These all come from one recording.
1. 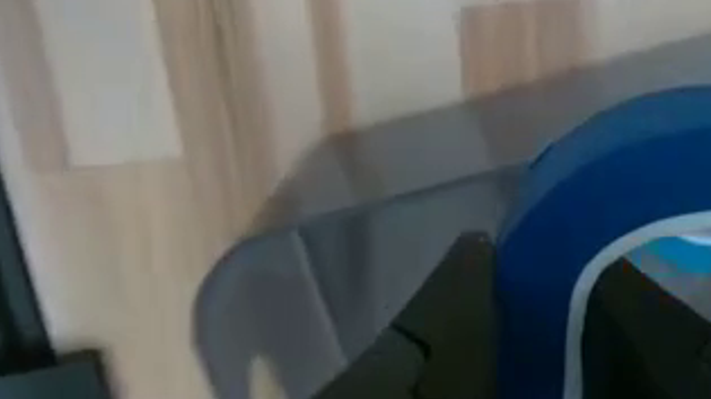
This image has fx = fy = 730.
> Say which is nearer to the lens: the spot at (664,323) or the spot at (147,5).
the spot at (664,323)
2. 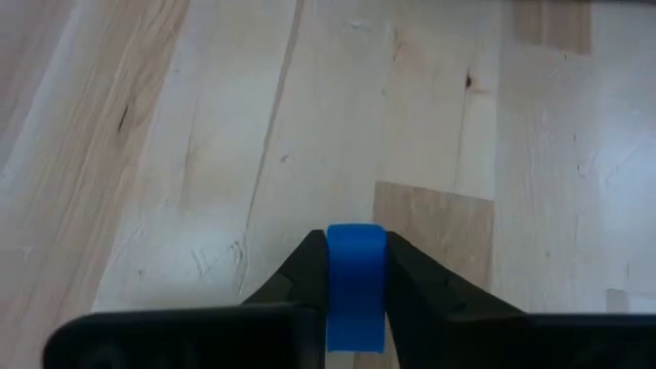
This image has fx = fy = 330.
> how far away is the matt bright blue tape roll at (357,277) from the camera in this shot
3.8 inches
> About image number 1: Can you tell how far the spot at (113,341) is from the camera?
10.3 inches
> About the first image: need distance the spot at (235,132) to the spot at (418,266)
2.9 inches
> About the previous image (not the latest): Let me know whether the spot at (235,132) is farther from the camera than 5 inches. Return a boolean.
true
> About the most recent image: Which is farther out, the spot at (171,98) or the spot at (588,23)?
the spot at (588,23)
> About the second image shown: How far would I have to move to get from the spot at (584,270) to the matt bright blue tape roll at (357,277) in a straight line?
3.6 inches
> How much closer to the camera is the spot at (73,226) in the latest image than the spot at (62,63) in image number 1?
4.5 inches
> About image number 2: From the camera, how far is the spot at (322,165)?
4.9 inches
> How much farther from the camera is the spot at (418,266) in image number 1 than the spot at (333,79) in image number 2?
4.5 inches
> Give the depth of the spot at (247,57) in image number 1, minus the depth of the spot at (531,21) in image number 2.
3.0 inches
